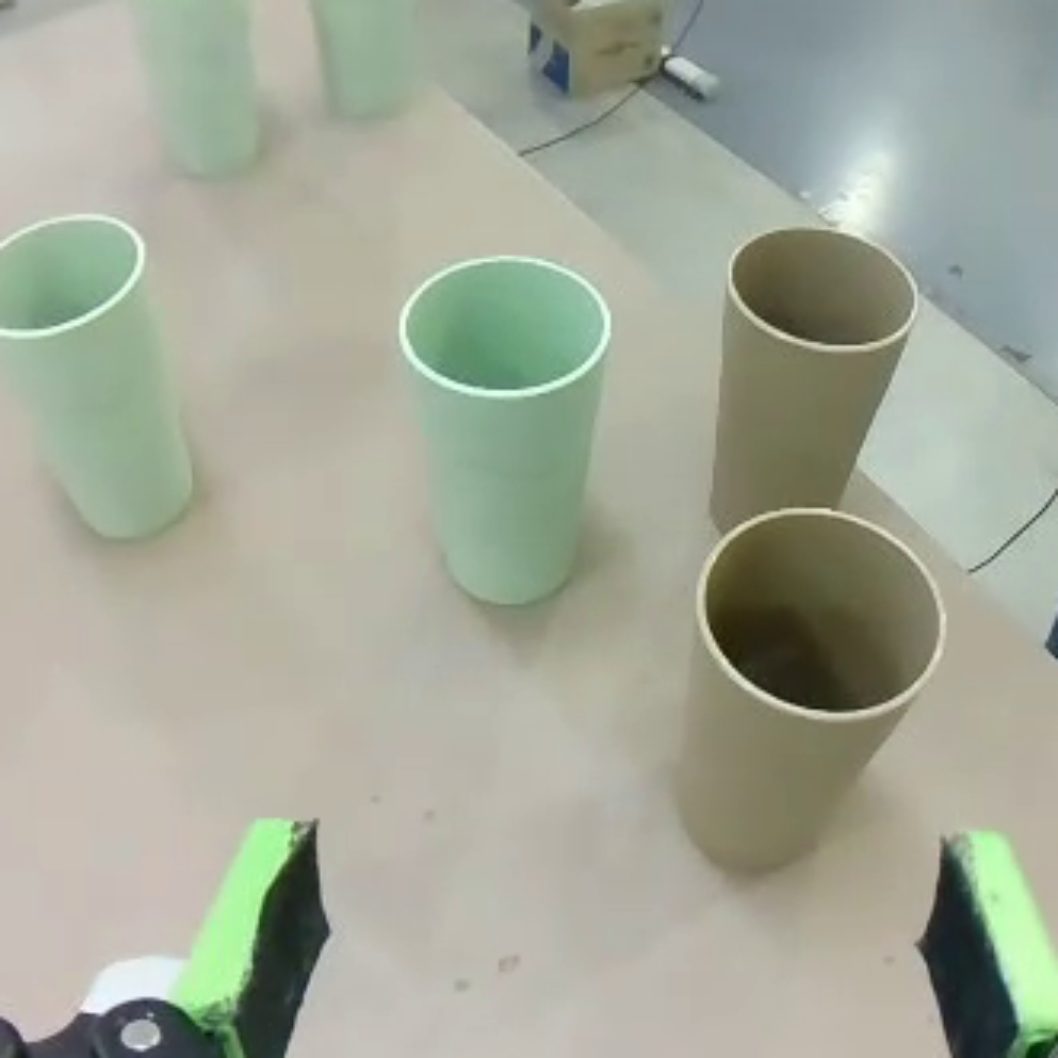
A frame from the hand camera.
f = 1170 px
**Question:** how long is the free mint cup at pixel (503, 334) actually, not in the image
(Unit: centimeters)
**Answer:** ~16.3 centimeters

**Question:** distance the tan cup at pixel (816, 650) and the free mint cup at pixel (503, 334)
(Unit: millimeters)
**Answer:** ~205 millimeters

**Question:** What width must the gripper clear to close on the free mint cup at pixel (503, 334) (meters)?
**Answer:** ~0.071 meters

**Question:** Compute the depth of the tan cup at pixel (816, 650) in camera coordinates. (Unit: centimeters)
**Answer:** ~46.0 centimeters

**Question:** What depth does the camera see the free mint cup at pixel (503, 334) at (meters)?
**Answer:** ~0.541 meters

